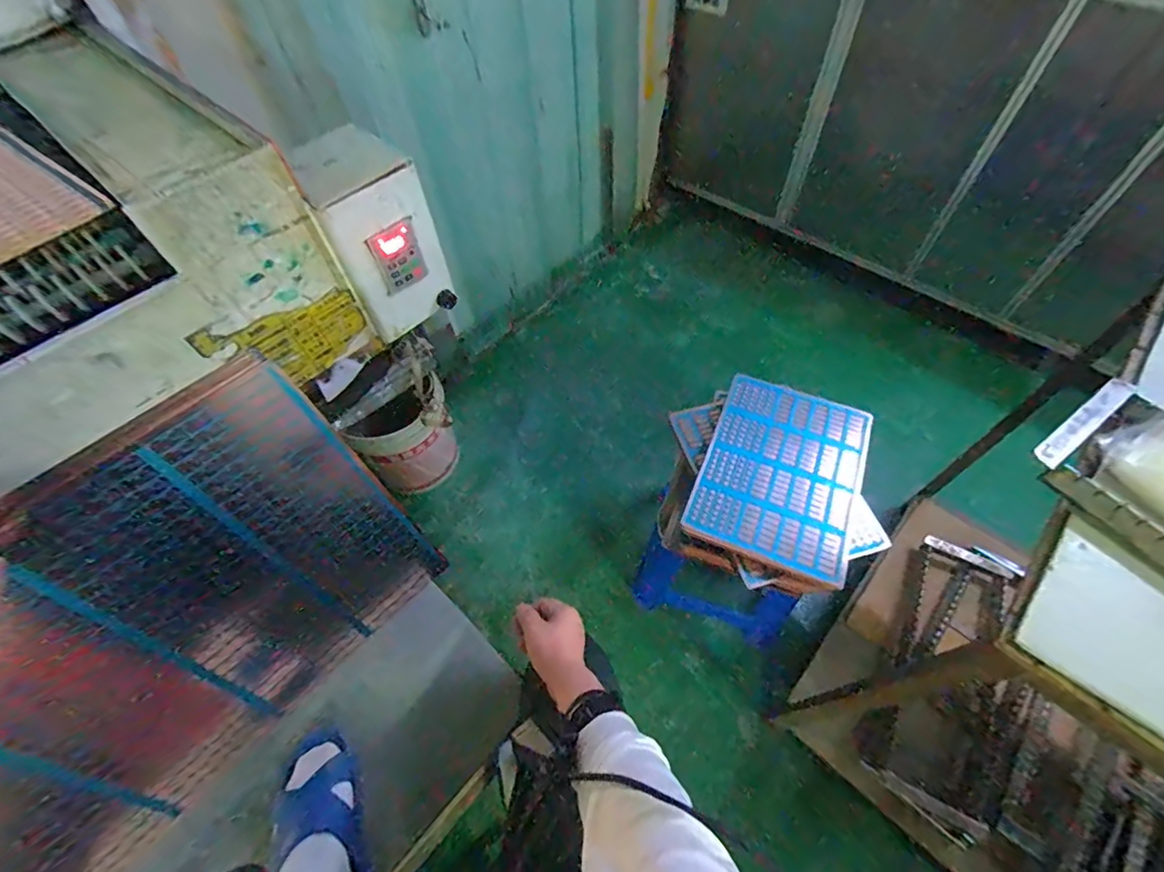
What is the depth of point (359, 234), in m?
0.57
